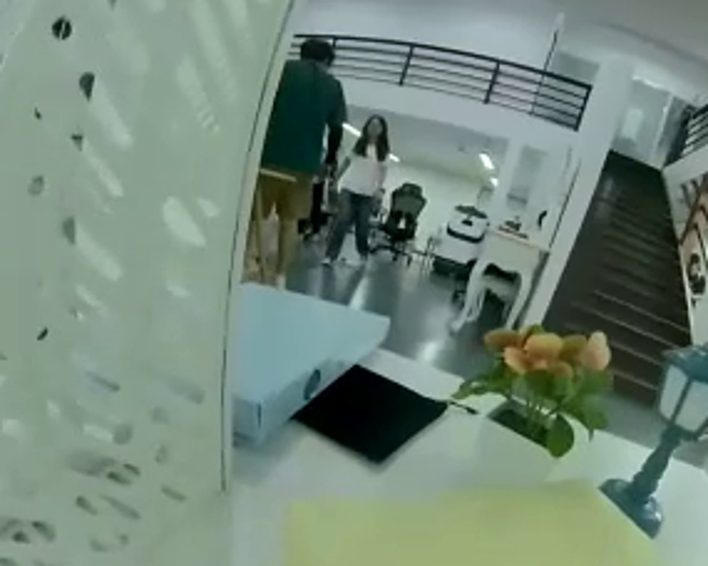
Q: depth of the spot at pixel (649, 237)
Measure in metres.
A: 3.360 m
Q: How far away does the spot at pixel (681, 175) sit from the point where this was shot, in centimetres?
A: 391.0 cm
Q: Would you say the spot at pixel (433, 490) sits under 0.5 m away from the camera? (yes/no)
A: yes
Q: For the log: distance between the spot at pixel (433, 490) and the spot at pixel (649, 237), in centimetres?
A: 441.0 cm
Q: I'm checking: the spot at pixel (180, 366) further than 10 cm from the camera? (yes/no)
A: yes
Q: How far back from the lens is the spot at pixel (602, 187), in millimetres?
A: 2038 mm
